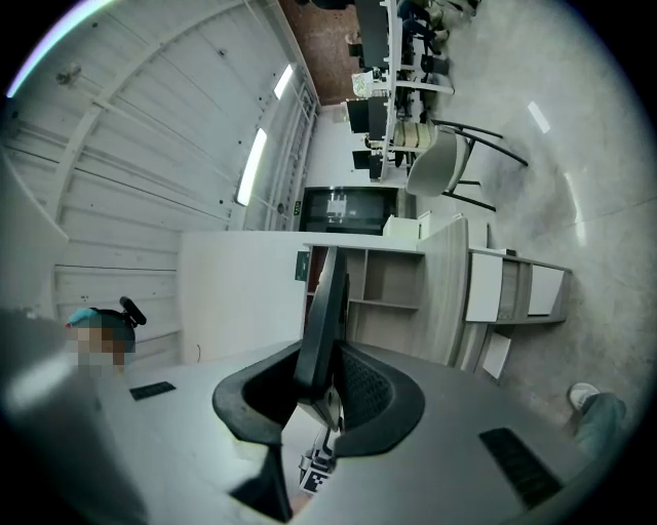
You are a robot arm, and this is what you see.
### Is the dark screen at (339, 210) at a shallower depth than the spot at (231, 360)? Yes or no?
no

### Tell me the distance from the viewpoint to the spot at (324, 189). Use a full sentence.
The distance from the camera to the spot at (324, 189) comes out to 3.396 meters.

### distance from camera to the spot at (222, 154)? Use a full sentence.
The distance from the camera to the spot at (222, 154) is 1.562 meters.

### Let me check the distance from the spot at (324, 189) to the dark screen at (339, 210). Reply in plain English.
Straight-line distance, the spot at (324, 189) to the dark screen at (339, 210): 0.645 meters.

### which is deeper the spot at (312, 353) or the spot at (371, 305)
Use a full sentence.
Between the spot at (312, 353) and the spot at (371, 305), the more distant from the lens is the spot at (371, 305).

